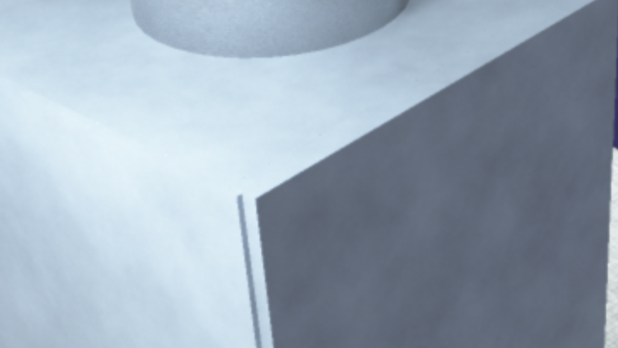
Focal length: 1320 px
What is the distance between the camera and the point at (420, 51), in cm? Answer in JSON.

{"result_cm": 71.2}

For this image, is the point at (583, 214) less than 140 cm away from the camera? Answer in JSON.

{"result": true}

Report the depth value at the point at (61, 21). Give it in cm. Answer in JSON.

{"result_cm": 78.0}

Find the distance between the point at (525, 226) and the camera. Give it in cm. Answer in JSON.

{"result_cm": 77.7}

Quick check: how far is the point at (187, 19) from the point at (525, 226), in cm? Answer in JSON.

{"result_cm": 23.2}

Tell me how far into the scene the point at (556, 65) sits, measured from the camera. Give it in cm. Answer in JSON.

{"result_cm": 74.4}

